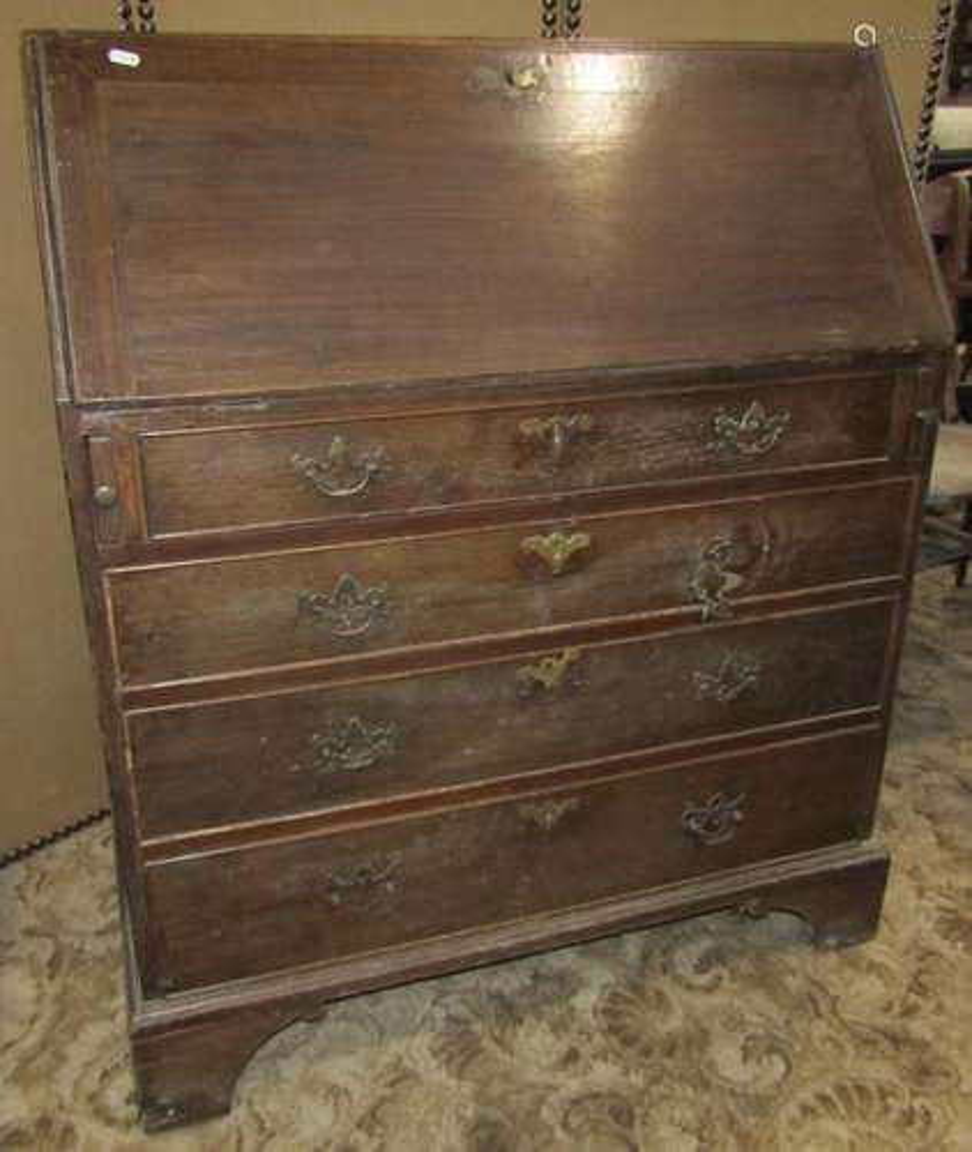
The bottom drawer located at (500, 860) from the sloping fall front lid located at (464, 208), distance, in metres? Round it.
0.7
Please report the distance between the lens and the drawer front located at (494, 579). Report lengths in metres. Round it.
1.8
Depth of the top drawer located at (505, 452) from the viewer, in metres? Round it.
1.7
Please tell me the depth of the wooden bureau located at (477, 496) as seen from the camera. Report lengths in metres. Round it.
1.8
